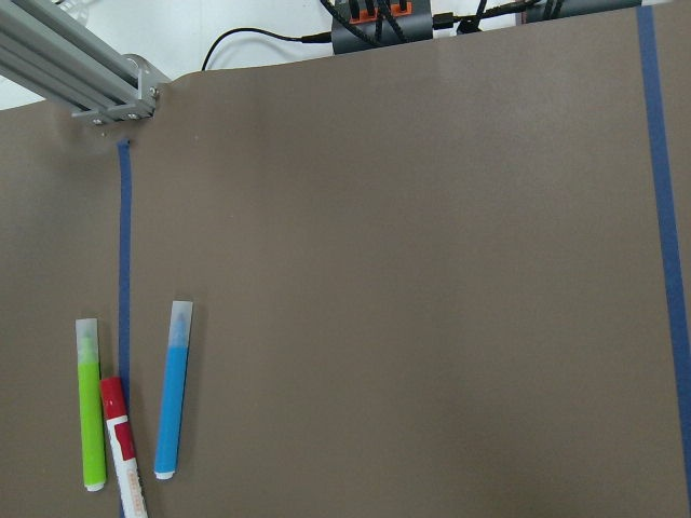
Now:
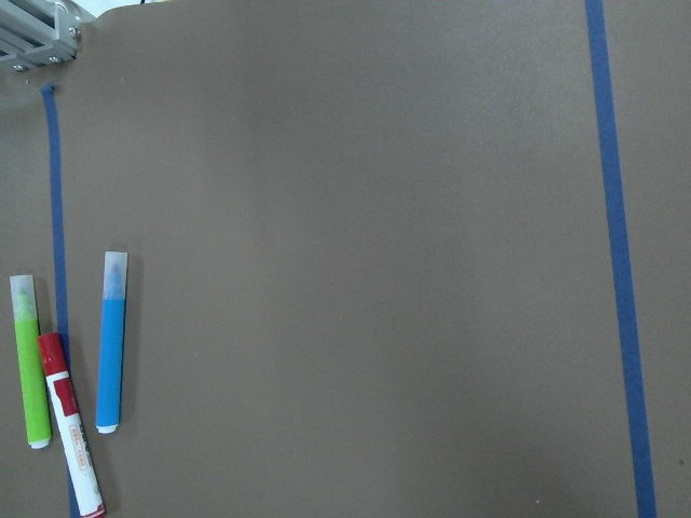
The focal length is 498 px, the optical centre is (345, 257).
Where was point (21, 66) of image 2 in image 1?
[100, 120]
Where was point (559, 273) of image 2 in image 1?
[619, 344]
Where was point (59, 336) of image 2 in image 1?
[120, 380]
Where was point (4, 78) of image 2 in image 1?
[81, 129]
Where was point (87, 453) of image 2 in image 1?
[143, 499]
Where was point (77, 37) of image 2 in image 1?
[156, 96]
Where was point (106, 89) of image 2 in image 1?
[179, 145]
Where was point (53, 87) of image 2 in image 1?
[129, 142]
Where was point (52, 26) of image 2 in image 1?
[135, 87]
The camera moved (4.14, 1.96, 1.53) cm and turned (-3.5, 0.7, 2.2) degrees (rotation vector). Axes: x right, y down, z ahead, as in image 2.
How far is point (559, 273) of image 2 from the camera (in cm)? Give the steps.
Match in image 1: (619, 344)
Lens distortion: small
Without the rotation = (619, 344) rotated by (3.5, -0.7, -2.2) degrees = (611, 302)
Disparity in x = 611 − 559 = 52 px
Pixels from centre = 611 − 345 = 266 px
Depth = (focal length × move right − pixels from centre × move ahead) ÷ disparity = (498 × 4.14 − 266 × 1.53) ÷ 52 = (2061.72 − 406.98) ÷ 52 = 1654.74 ÷ 52 = 31.8 cm
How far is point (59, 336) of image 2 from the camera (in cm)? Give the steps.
Match in image 1: (120, 380)
Lens distortion: small
Without the rotation = (120, 380) rotated by (3.5, -0.7, -2.2) degrees = (120, 357)
Disparity in x = 120 − 59 = 61 px
Pixels from centre = 120 − 345 = -225 px
Depth = (focal length × move right − pixels from centre × move ahead) ÷ disparity = (498 × 4.14 − (-225) × 1.53) ÷ 61 = (2061.72 − (-344.25)) ÷ 61 = 2405.97 ÷ 61 = 39.4 cm
